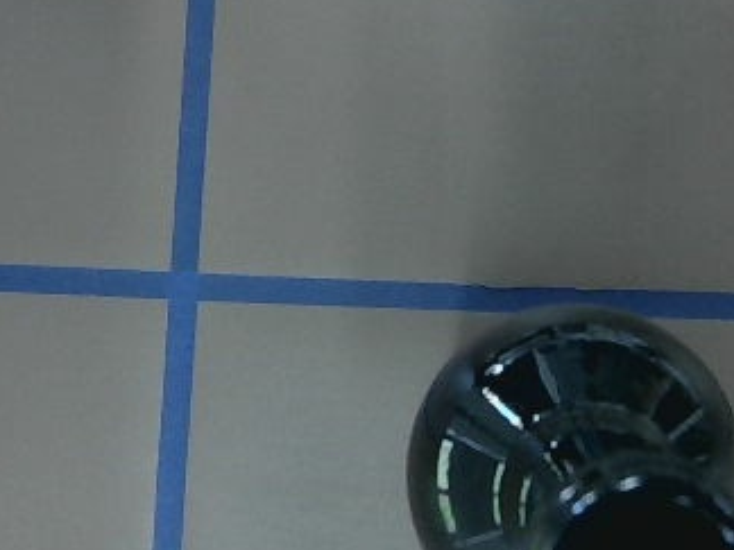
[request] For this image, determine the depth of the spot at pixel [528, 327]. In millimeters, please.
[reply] 224 millimeters
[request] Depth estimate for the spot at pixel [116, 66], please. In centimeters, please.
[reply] 39.0 centimeters
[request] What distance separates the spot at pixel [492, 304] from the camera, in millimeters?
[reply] 373 millimeters
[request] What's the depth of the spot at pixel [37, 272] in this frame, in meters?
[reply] 0.387 meters
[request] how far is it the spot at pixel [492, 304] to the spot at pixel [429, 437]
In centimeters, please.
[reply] 15.4 centimeters
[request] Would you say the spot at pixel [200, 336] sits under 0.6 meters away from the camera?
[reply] Yes
